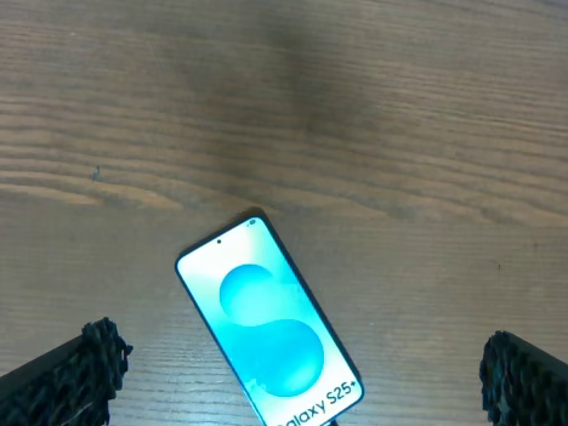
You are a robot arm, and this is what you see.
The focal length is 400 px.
is pixel column 83, row 137 further away than 500 mm from cam
True or false?
false

is pixel column 316, row 120 further away than 600 mm from cam
True or false?
false

is pixel column 158, row 121 further away than 500 mm from cam
True or false?
false

is pixel column 21, row 413 further away than 200 mm from cam
True or false?
false

